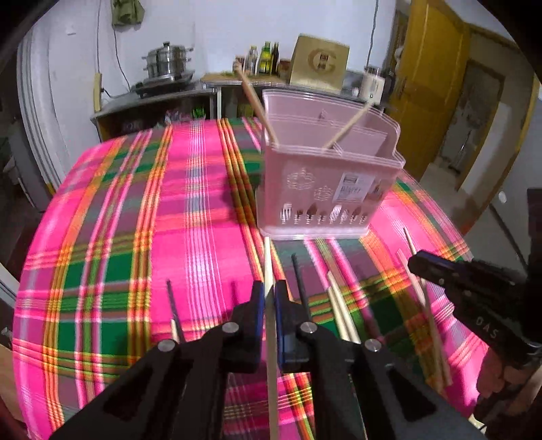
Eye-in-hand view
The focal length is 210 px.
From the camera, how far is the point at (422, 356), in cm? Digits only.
14.8
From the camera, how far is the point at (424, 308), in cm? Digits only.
18.6
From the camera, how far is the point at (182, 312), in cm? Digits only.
17.0
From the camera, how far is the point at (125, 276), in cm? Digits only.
18.2
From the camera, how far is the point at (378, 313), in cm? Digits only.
18.4
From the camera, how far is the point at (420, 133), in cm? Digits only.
125.4
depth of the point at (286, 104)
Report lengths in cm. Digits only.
20.6
